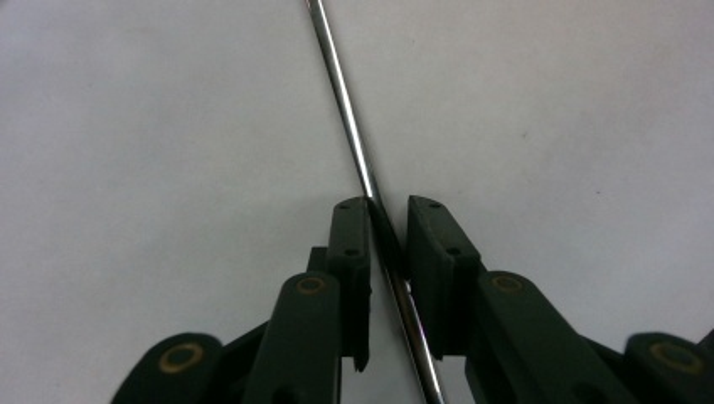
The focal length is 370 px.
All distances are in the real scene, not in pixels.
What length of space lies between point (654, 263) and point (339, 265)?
108mm

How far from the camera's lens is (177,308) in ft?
0.36

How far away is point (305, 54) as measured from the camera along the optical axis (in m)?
0.11

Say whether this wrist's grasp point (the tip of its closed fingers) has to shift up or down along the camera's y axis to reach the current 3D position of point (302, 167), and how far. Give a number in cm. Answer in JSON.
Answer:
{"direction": "up", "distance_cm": 1.8}

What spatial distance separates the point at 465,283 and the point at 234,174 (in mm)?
73

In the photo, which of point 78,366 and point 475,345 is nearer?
point 475,345

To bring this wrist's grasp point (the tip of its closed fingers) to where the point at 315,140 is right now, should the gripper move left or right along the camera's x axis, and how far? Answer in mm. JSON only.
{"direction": "left", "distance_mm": 22}

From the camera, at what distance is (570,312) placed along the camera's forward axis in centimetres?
11.6

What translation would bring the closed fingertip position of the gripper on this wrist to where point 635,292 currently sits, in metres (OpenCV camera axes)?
(0.080, 0.021, 0.003)

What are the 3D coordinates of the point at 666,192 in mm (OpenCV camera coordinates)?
(98, -3, 115)

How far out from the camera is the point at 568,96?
0.367 feet

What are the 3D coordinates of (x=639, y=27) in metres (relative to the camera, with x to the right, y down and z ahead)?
(0.087, -0.054, 0.112)

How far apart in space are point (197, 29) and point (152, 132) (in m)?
0.03

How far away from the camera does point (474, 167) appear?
0.11 meters

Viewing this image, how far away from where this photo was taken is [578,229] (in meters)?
0.11

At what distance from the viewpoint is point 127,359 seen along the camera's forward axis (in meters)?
0.11

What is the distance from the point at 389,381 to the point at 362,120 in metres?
0.08

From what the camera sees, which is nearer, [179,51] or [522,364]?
[522,364]

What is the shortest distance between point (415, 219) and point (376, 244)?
0.01 metres

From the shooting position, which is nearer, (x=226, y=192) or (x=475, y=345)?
(x=475, y=345)

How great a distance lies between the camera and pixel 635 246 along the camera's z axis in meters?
0.12

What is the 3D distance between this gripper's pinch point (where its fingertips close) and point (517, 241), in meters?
0.04

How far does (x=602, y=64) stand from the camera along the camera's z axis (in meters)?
0.11

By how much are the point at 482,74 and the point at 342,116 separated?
0.04 m

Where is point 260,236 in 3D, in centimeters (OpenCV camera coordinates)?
(-2.9, 1.0, 11.0)
